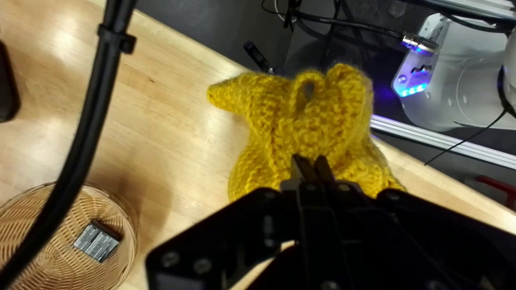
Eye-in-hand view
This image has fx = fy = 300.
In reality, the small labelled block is 4.6 centimeters wide.
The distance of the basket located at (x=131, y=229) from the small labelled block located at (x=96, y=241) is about 7.8 centimeters.
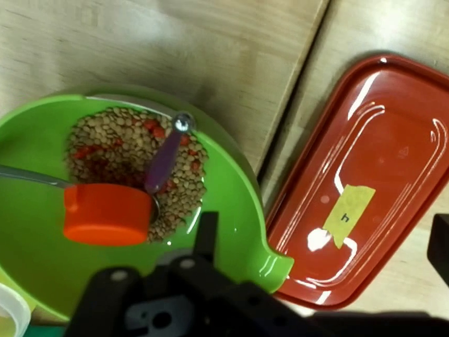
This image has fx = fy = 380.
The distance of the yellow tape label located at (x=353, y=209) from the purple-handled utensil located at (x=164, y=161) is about 16.7 centimeters.
